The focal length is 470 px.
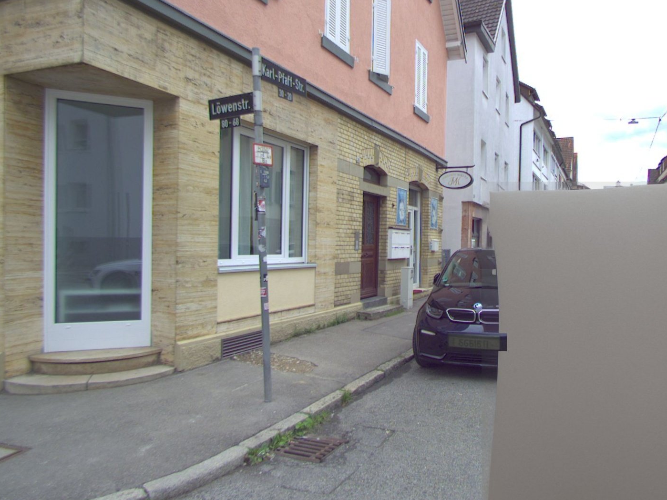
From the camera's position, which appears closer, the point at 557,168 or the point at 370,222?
the point at 370,222

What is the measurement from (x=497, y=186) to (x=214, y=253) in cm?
1685

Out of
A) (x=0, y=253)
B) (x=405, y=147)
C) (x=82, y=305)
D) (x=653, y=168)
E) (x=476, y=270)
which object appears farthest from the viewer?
(x=653, y=168)

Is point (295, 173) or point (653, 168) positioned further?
point (653, 168)

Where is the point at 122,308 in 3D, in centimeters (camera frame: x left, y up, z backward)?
(253, -68, -595)

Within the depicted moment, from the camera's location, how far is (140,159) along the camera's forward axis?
5.88 metres

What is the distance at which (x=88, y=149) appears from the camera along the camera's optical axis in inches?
227

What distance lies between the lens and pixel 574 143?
214 feet

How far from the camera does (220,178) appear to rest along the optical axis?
684 centimetres

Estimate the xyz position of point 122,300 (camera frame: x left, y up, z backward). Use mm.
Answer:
(2510, -576, -5916)

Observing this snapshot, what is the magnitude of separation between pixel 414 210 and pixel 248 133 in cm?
694

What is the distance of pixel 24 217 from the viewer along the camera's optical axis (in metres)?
5.40

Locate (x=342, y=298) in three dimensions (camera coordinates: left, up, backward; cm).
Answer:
(-19, -88, -903)

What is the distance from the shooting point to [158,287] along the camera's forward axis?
588cm

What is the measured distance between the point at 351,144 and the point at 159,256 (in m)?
4.60

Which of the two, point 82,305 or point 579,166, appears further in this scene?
point 579,166

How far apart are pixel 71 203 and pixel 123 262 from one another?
846 millimetres

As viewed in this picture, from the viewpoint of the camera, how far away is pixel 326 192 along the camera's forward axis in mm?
8425

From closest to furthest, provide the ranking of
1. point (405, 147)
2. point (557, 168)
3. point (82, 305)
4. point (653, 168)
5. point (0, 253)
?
point (0, 253) → point (82, 305) → point (405, 147) → point (557, 168) → point (653, 168)

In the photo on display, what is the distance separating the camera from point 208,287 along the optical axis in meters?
6.09

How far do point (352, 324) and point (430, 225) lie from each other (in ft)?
18.2

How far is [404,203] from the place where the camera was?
11524 mm

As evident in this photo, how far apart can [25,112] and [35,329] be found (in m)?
2.27
